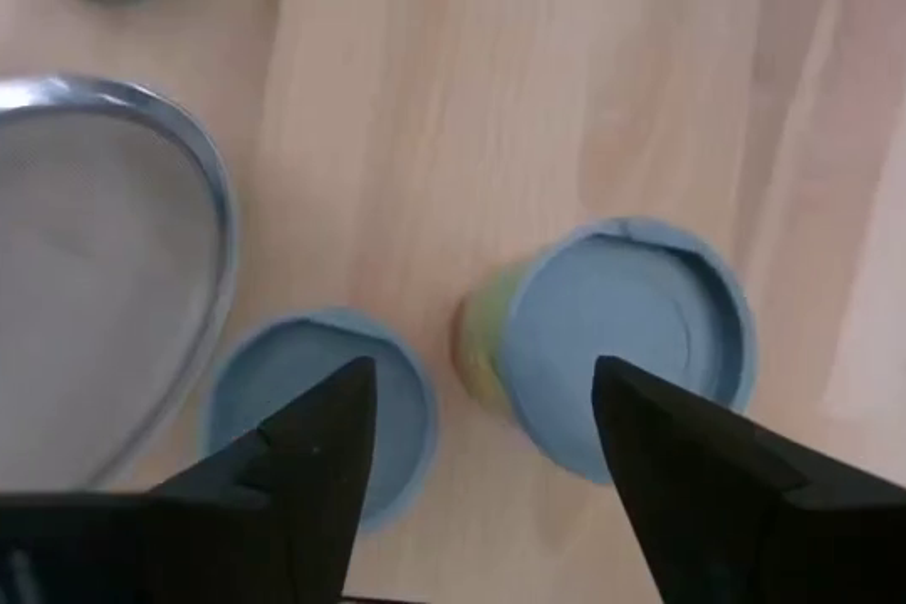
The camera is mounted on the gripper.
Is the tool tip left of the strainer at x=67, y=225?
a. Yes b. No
b
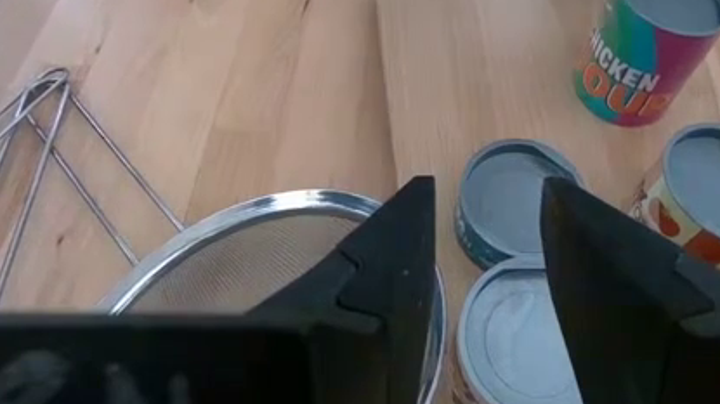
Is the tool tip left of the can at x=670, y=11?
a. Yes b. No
a
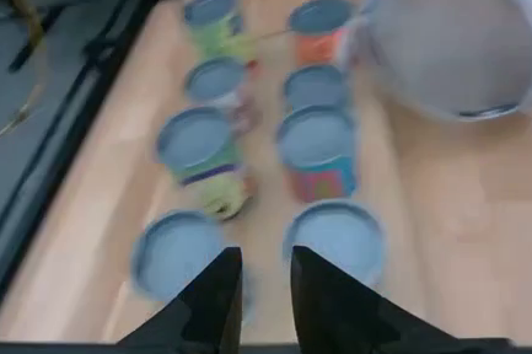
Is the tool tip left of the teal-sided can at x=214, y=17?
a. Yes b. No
b
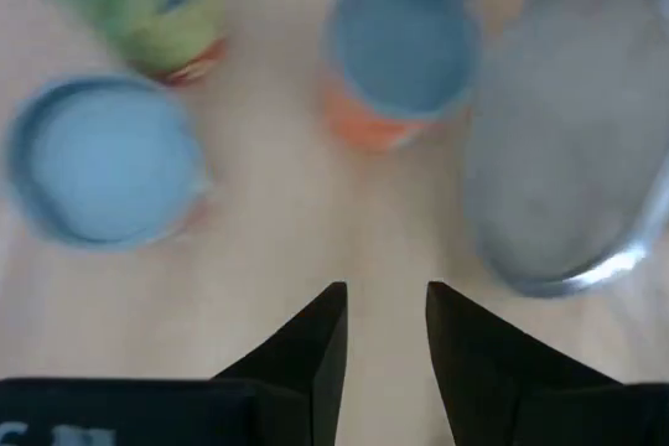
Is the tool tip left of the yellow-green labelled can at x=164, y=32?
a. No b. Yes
a
